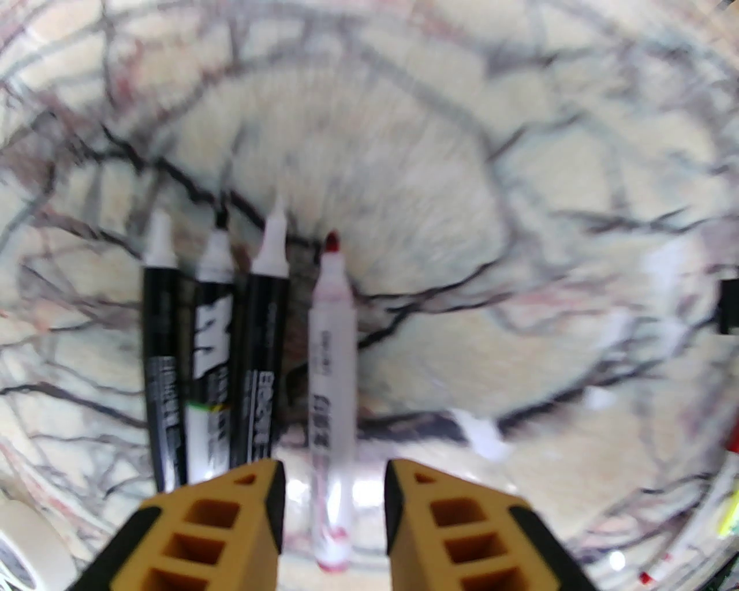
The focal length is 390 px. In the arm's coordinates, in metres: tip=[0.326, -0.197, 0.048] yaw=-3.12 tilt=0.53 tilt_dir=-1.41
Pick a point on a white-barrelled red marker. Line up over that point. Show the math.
White-barrelled red marker: pixel (332, 347)
Spot straight below the gripper: (323, 428)
Gap right in the image ≈ 0.003 m
Gap up in the image ≈ 0.028 m
Image right, in the arm's axes = (cos(yaw), sin(yaw)) = (cos(-3.12), sin(-3.12)) = (-1.000, -0.022)
Image up, in the arm's axes = (-sin(yaw), cos(yaw)) = (0.022, -1.000)
Move = gap right × image right + gap up × image up = 0.003 × (-1.000, -0.022) + 0.028 × (0.022, -1.000) = (-0.002, -0.028) m
Goal = tip + move = (0.326, -0.197) + (-0.002, -0.028) = (0.324, -0.225) m
Distance to move = √((-0.002)² + (-0.028)²) = 0.028 m
Already lined up (within 0.02 m)? 0.028 ≥ 0.02, so no
